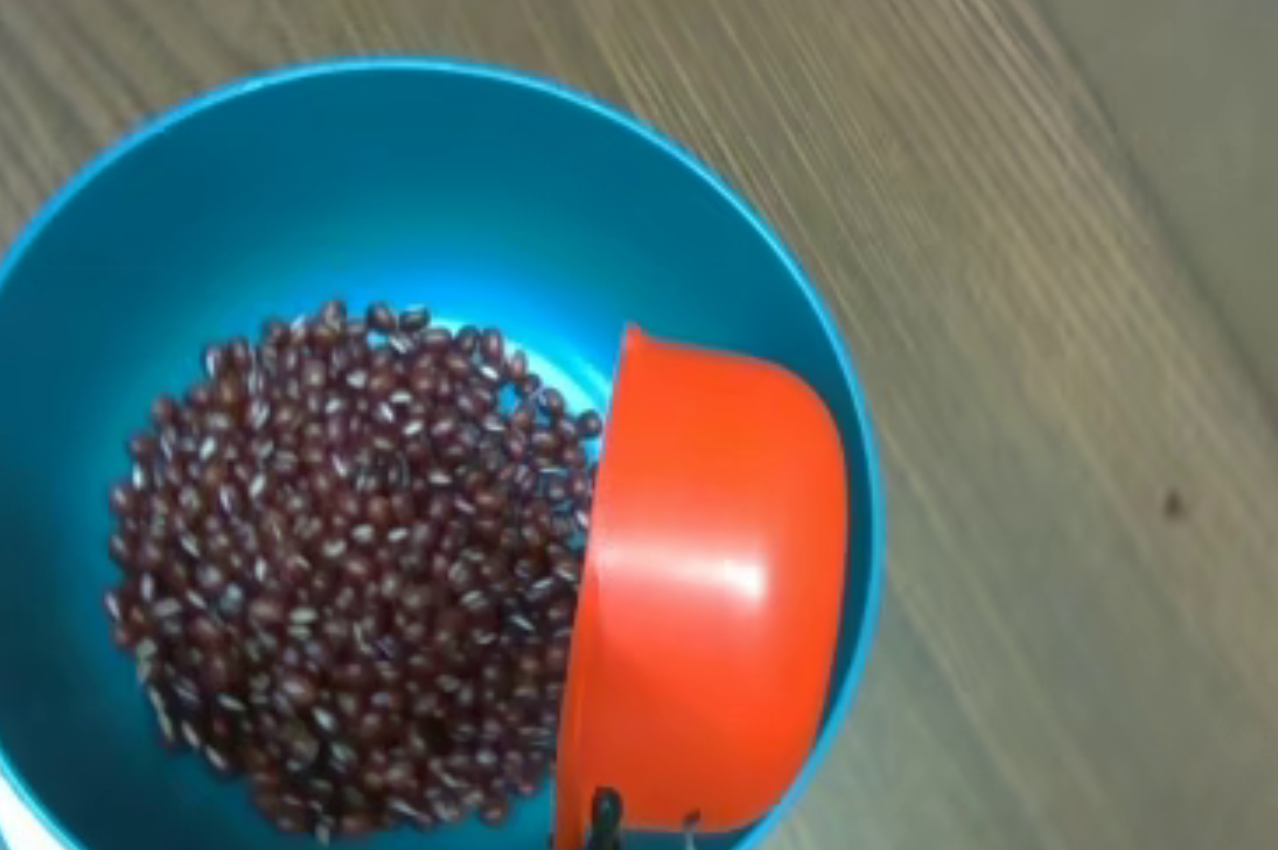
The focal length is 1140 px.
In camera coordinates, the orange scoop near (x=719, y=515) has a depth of 4.8 inches.
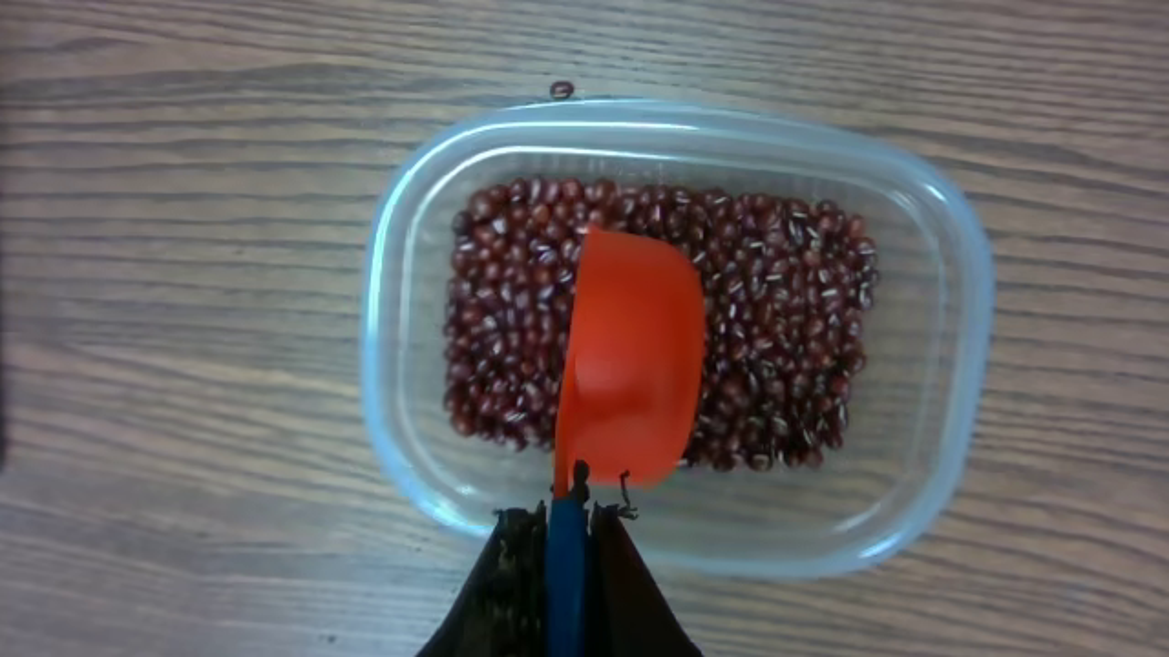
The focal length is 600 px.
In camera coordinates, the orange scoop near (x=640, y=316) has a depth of 4.8 inches.
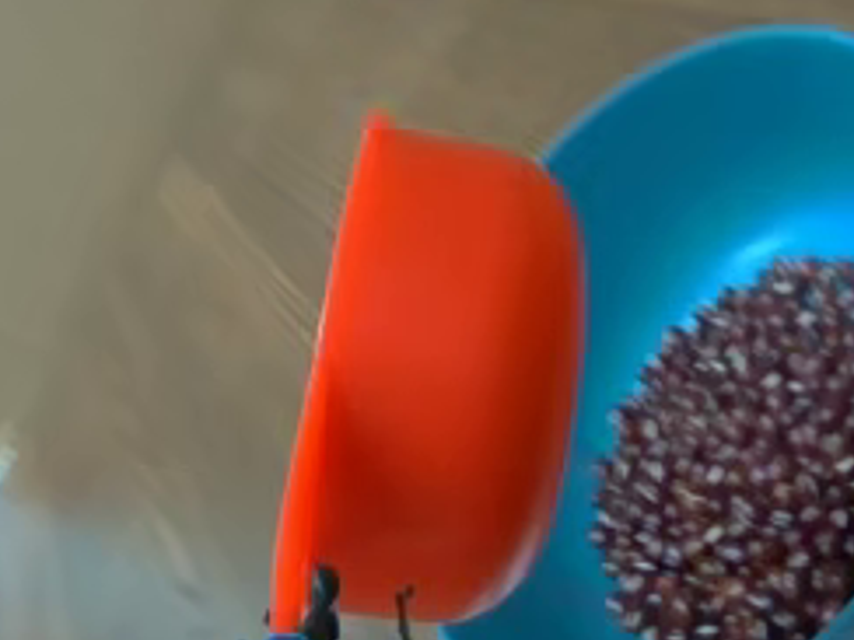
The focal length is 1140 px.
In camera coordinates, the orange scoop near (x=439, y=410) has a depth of 4.7 inches.
